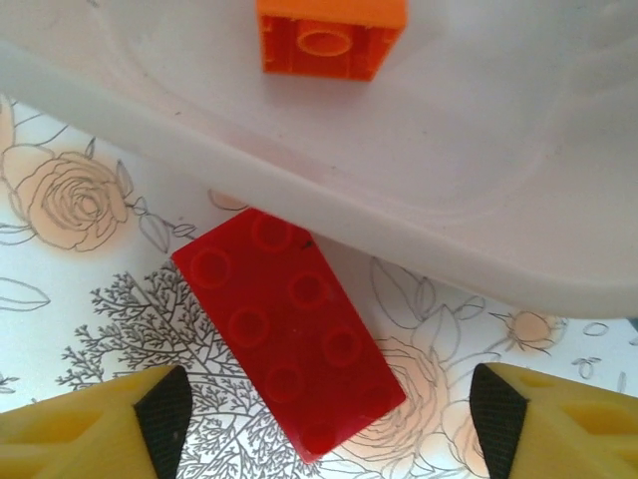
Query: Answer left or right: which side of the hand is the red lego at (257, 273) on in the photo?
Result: Left.
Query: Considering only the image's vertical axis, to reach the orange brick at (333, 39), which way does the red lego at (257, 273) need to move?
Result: Up.
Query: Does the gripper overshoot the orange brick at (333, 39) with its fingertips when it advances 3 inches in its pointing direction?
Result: Yes.
